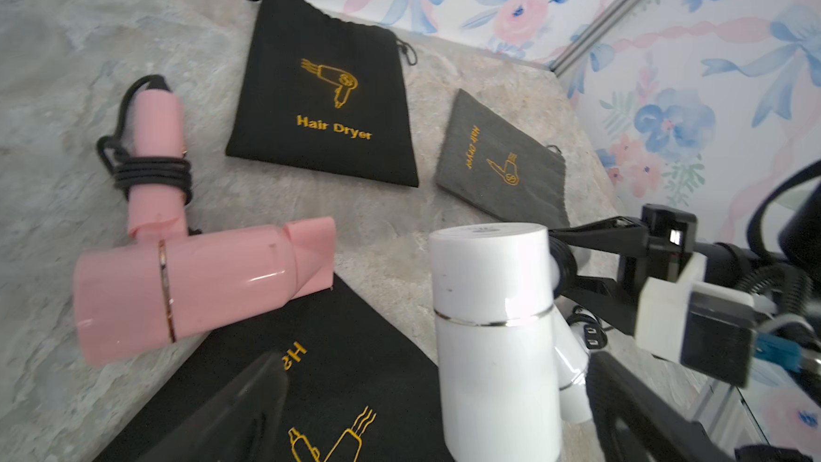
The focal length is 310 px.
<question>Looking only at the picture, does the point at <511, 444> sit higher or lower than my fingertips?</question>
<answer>The point at <511, 444> is lower in the picture.</answer>
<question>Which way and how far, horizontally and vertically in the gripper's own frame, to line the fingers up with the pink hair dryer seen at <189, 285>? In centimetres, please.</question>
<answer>To center the pink hair dryer seen at <189, 285> on the tool axis, the gripper moves 16.1 centimetres to the left and 5.7 centimetres down.</answer>
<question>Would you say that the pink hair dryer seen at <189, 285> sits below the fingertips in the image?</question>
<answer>No.</answer>
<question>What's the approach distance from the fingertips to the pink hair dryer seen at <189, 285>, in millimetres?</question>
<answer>Looks like 93 millimetres.</answer>
